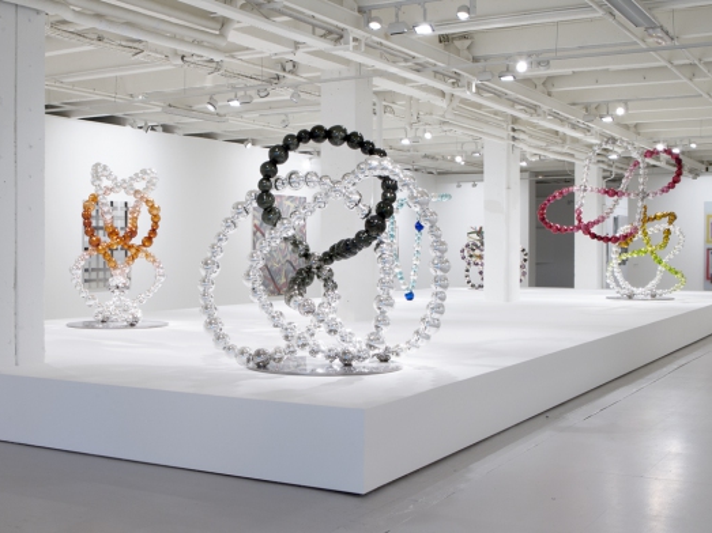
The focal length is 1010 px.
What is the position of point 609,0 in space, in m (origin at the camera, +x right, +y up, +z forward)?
(2.25, 2.38, 9.18)

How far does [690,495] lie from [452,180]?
22.6m

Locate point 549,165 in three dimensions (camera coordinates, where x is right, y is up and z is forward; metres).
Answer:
(5.03, 2.65, 26.71)

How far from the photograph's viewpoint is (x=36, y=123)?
7.42m

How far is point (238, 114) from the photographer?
16.1 m

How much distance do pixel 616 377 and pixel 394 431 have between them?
526 cm

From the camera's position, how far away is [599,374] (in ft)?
32.3

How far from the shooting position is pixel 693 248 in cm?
2601

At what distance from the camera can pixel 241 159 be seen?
769 inches

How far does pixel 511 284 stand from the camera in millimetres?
17362

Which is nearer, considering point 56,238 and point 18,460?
point 18,460

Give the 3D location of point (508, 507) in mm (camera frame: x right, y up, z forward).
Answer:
(783, -1246, 5259)

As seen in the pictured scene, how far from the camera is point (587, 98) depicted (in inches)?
633

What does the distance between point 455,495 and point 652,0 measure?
5951 millimetres

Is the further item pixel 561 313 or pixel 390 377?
pixel 561 313

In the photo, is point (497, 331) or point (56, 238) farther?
point (56, 238)

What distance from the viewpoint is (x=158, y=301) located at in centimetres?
1737

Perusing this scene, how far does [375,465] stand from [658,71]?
1000 cm

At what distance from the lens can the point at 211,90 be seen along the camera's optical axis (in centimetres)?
1275

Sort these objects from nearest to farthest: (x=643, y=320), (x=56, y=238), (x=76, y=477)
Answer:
(x=76, y=477) < (x=643, y=320) < (x=56, y=238)

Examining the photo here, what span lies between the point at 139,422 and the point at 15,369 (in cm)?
143

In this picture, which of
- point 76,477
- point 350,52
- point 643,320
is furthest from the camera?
point 643,320

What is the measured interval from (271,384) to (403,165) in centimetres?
1881
